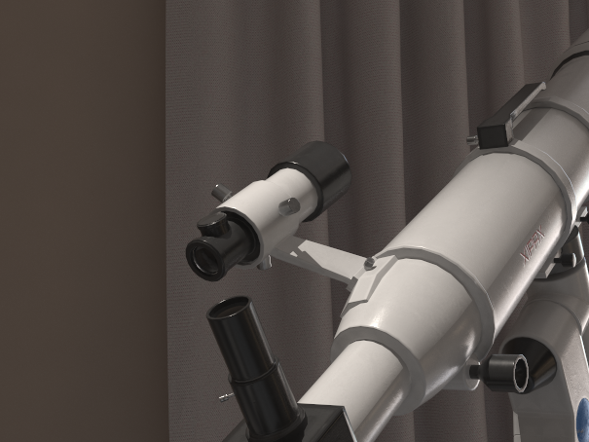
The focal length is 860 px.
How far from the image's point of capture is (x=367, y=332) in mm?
502

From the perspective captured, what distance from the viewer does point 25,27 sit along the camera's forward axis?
4.51 ft

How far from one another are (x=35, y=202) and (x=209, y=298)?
30 centimetres

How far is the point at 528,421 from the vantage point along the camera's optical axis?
72cm

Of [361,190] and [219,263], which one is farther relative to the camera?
[361,190]

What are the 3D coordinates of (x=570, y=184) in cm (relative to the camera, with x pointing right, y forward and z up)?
(22, 65, 3)

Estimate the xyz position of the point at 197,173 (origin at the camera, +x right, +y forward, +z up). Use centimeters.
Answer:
(-14, 130, 7)

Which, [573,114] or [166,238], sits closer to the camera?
[573,114]

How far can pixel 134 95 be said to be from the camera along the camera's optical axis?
1396 millimetres

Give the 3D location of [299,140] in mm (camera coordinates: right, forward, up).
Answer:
(8, 1280, 119)

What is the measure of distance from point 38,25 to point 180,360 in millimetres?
552

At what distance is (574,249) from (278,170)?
292 millimetres

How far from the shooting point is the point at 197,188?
51.1 inches

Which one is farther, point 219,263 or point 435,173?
point 435,173

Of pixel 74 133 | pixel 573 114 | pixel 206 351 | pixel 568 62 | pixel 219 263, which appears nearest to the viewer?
pixel 219 263

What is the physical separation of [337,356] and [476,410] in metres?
0.80

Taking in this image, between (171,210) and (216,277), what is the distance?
0.79 meters

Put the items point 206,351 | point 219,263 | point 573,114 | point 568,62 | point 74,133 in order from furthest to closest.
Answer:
1. point 74,133
2. point 206,351
3. point 568,62
4. point 573,114
5. point 219,263

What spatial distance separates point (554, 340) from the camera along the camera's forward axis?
26.9 inches

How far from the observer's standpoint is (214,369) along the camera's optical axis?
1271 mm

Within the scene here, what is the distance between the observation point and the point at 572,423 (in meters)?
0.69

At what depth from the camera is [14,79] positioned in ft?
4.47

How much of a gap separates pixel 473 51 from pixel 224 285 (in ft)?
1.90
